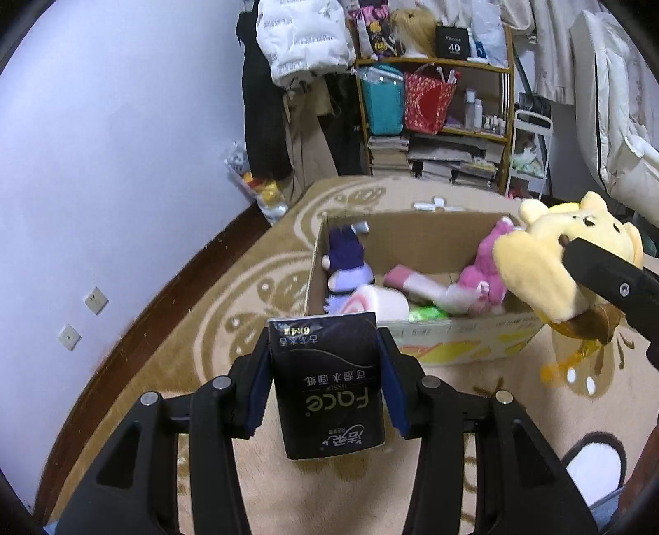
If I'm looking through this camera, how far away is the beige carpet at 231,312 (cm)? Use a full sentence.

The beige carpet at 231,312 is at a depth of 37.5 cm.

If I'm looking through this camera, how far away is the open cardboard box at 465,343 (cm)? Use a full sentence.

The open cardboard box at 465,343 is at a depth of 21.2 cm.

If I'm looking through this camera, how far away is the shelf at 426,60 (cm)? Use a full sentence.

The shelf at 426,60 is at a depth of 71.8 cm.

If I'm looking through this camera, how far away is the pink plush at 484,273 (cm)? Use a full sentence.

The pink plush at 484,273 is at a depth of 25.7 cm.

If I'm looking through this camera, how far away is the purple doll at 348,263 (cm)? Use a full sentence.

The purple doll at 348,263 is at a depth of 28.0 cm.

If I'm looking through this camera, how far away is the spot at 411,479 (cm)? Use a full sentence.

The spot at 411,479 is at a depth of 17.5 cm.

